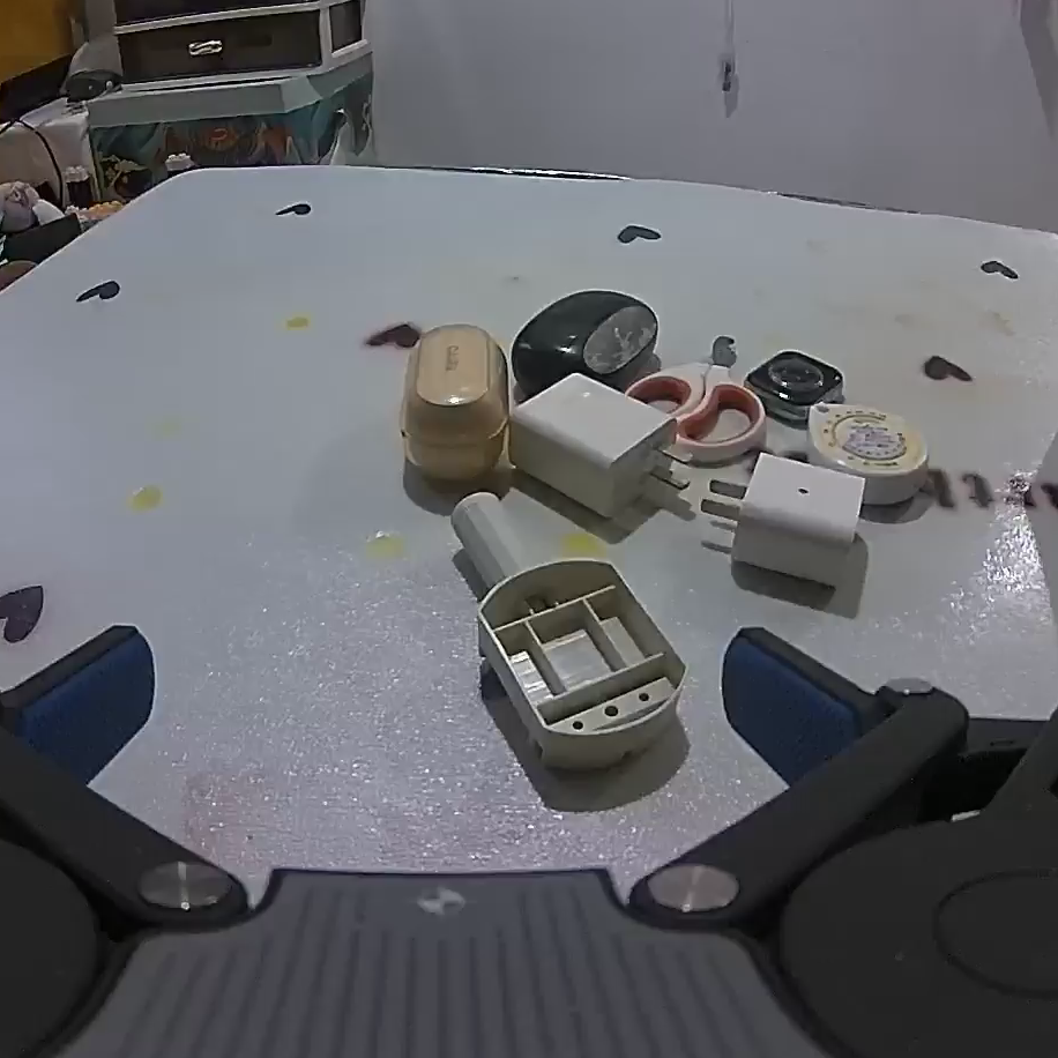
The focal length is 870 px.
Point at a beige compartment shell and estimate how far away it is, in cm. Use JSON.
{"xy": [582, 661], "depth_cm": 24.5}
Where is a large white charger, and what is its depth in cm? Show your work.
Location: (594, 441)
Endpoints: (519, 404), (650, 473)
Apparent span = sqrt((650 - 519)^2 + (473 - 404)^2) = 148 px
Physical span: about 5.6 cm
Depth = focal length * physical span / apparent span = 870 * 5.6 / 148 = 32.9 cm
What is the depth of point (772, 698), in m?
0.120
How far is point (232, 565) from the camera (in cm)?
30.7
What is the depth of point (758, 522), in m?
0.274
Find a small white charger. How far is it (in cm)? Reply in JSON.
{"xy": [796, 516], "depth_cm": 26.9}
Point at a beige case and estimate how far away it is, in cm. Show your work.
Location: (455, 401)
Endpoints: (401, 407), (508, 407)
Apparent span = 508 - 401 = 107 px
Physical span: about 4.1 cm
Depth = focal length * physical span / apparent span = 870 * 4.1 / 107 = 33.3 cm
